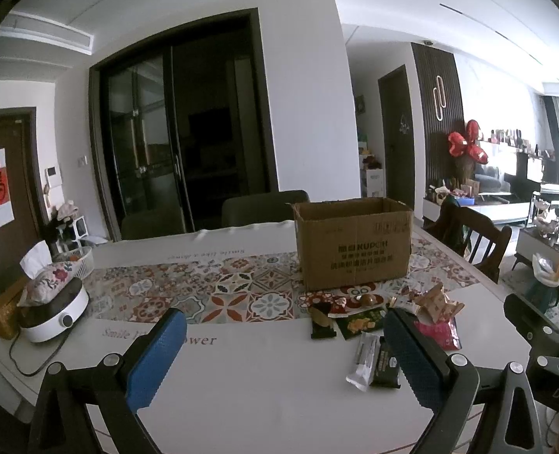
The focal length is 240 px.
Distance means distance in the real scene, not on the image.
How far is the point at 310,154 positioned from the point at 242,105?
66.0cm

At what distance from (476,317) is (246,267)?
21.59 inches

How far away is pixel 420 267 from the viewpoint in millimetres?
501

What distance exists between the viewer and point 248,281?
546 millimetres

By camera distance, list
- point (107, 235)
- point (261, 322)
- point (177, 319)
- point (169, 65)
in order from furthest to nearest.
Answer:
point (107, 235) > point (169, 65) > point (261, 322) > point (177, 319)

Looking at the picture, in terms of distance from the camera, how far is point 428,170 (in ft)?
7.748

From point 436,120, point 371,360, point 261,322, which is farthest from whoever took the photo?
point 436,120

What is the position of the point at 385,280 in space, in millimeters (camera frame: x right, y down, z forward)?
(228, 113, 472)

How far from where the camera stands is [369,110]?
369.4cm

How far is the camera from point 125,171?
173.1 centimetres

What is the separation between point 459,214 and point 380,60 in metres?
3.127

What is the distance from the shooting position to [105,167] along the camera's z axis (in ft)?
5.470

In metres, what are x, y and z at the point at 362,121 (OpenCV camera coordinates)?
(1.573, -2.056, 4.113)

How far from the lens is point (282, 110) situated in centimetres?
150.6

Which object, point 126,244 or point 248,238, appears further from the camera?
point 126,244

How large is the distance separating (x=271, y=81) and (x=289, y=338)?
5.280 feet

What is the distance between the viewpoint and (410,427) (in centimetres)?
16.7

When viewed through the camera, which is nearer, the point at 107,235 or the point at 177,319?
the point at 177,319

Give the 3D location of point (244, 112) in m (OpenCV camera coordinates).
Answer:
(-0.269, -0.879, 1.662)

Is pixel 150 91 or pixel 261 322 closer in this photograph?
pixel 261 322

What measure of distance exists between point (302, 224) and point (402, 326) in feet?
1.123

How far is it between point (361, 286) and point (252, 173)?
4.896ft

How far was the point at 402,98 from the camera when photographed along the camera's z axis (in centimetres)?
256.2
